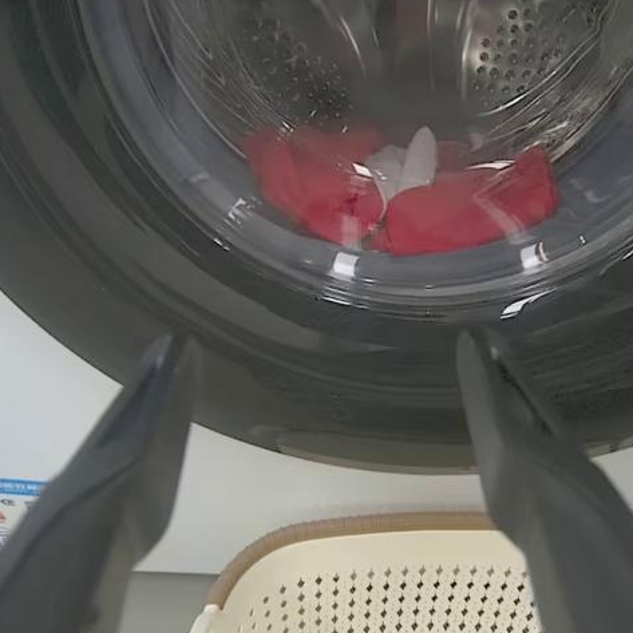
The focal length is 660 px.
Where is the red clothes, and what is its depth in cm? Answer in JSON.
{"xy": [459, 202], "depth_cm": 38.6}
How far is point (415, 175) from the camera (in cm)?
39.4
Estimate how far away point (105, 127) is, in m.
0.312
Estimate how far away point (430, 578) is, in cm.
47.4
